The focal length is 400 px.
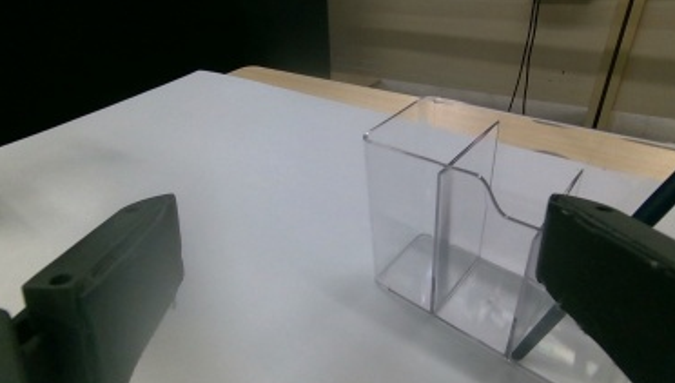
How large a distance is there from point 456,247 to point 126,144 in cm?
40.8

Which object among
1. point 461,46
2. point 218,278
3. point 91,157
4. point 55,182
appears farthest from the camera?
point 461,46

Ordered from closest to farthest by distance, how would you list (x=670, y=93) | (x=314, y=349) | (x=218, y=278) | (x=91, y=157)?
(x=314, y=349) → (x=218, y=278) → (x=91, y=157) → (x=670, y=93)

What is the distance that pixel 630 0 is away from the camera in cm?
112.6

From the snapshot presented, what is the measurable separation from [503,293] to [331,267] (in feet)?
0.37

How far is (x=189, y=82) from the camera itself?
0.61m

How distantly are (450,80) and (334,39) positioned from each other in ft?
1.98

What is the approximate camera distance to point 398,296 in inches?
9.24

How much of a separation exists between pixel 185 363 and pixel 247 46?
1.25 metres

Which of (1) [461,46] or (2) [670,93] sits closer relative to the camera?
(2) [670,93]

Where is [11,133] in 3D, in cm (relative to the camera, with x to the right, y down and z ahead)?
(-82.6, -14.7, 95.8)

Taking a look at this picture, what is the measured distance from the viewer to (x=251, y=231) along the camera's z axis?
0.977 ft

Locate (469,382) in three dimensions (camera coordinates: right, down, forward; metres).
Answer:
(0.062, 0.090, 0.190)

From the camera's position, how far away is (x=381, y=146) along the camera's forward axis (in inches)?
7.17

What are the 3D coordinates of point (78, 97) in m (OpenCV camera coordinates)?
(-0.703, -0.257, 1.032)

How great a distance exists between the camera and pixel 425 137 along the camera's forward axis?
0.736ft

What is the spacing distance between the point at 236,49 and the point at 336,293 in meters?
1.21

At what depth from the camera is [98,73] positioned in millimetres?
1045

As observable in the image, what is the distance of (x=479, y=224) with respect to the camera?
6.48 inches

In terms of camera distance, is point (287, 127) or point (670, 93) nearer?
point (287, 127)

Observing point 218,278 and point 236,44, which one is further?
point 236,44

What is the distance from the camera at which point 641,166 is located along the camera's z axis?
16.7cm

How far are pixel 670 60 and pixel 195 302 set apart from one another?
1449 millimetres
